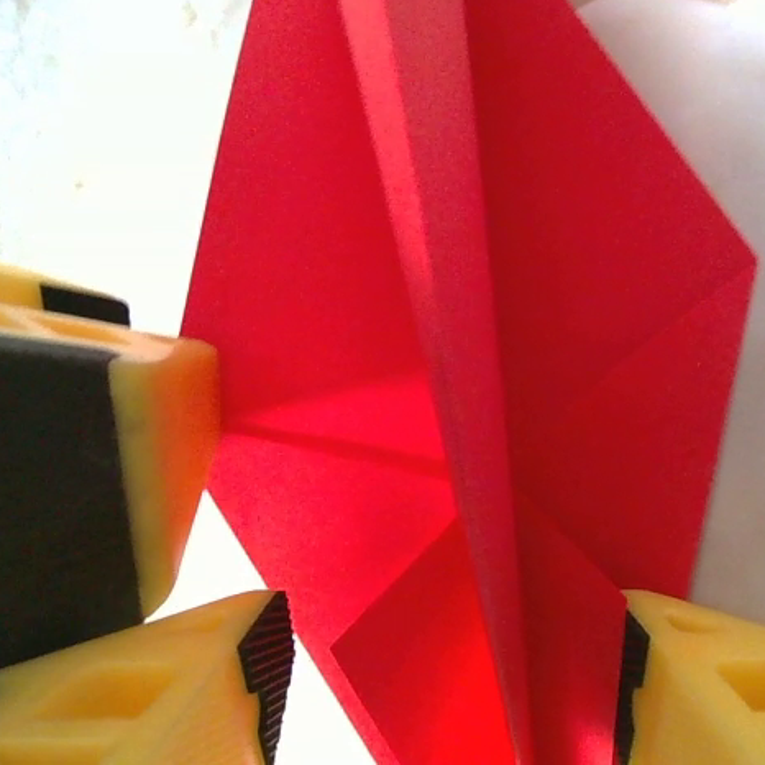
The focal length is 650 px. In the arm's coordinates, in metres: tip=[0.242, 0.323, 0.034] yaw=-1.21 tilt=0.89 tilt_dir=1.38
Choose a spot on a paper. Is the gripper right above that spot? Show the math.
Paper: pixel (573, 338)
Going straight down, the gripper lands at: (496, 602)
Offset right in the picture: about 0.012 m
Offset up in the picture: about 0.040 m
Picture right, in the arm's axes = (cos(yaw), sin(yaw)) = (cos(-1.21), sin(-1.21)) = (0.353, -0.936)
Picture up, in the arm's axes = (-sin(yaw), cos(yaw)) = (0.936, 0.353)
Move = offset right * picture right + offset up * picture up = 0.012 * (0.353, -0.936) + 0.040 * (0.936, 0.353) = (0.042, 0.003) m
Target = tip + move = (0.242, 0.323) + (0.042, 0.003) = (0.284, 0.326) m
Distance to move = sqrt(0.042^2 + 0.003^2) = 0.042 m
Lined up (within 0.02 m)? 0.042 >= 0.02, so no
